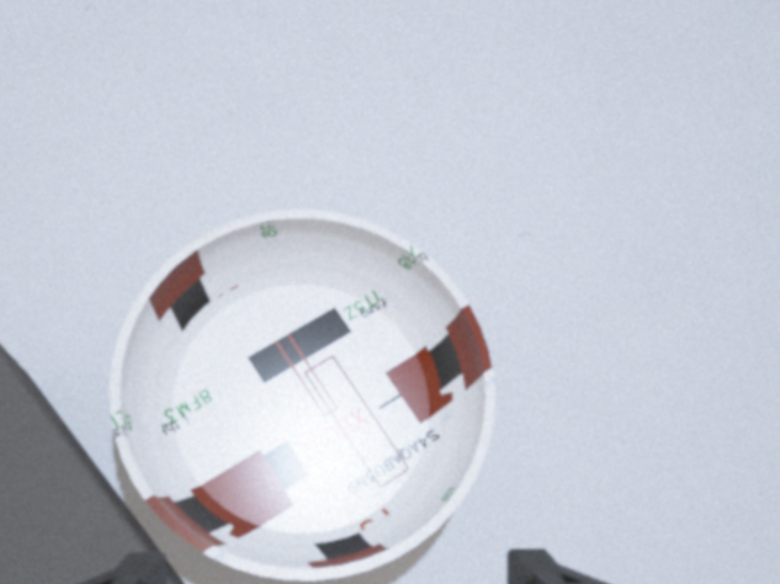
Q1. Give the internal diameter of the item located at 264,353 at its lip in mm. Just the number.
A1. 100

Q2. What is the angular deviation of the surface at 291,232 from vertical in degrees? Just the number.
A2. 14

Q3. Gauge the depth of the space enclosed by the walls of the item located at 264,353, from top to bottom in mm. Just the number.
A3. 23

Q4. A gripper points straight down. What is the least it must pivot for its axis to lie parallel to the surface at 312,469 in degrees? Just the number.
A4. 90

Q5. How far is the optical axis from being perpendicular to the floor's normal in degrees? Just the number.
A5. 65

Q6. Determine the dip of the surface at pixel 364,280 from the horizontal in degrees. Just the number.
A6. 50

